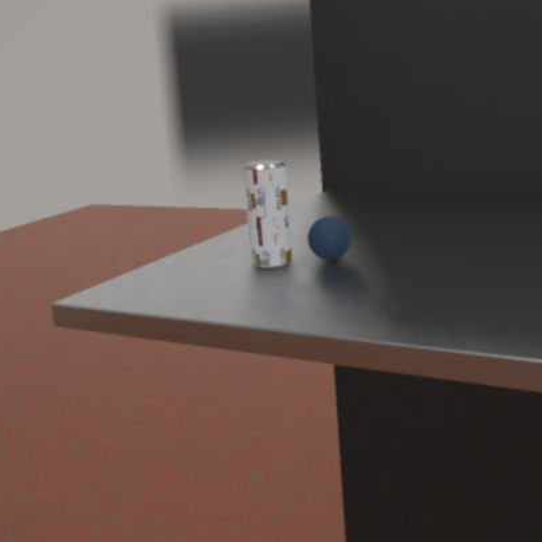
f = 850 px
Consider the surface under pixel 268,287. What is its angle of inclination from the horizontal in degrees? 0
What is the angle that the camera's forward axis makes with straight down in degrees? 75
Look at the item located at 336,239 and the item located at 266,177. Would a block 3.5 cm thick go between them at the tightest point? No.
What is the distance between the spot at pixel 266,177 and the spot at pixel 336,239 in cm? 11.9
